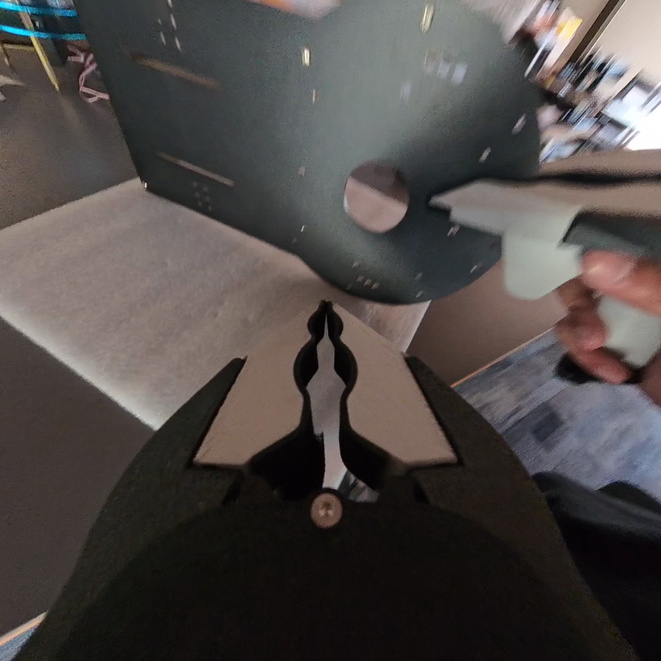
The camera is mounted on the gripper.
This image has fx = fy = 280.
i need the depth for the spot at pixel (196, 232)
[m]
0.229m
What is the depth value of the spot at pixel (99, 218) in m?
0.216m
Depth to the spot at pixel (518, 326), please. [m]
0.256m
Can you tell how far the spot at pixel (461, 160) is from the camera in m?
0.136m
